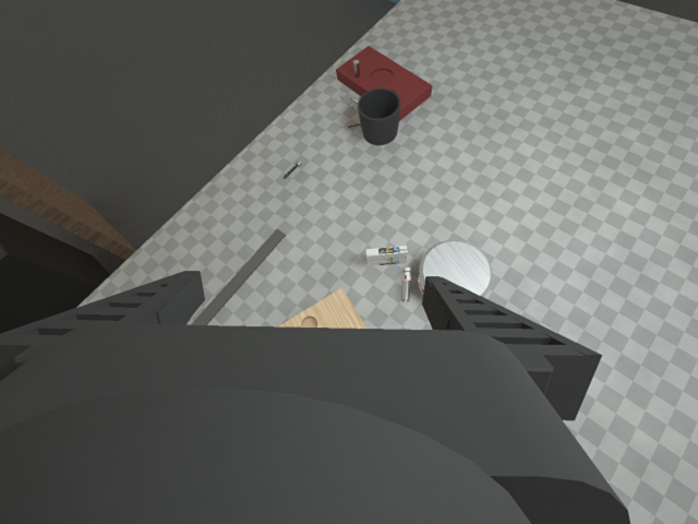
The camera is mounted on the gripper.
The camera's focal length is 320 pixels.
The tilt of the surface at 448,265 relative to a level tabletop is 0 degrees.
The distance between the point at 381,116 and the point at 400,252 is 25.8 centimetres.
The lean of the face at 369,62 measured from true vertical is 90 degrees.
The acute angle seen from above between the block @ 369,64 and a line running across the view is 49 degrees.
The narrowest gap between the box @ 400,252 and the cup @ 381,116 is 19.0 centimetres.
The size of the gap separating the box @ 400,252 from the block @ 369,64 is 23.7 centimetres.
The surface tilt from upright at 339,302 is 90 degrees.
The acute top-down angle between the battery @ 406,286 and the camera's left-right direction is 83 degrees.
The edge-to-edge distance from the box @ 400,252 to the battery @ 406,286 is 0.9 centimetres.
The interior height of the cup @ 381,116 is 5.2 centimetres.
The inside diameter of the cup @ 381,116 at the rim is 5.7 centimetres.
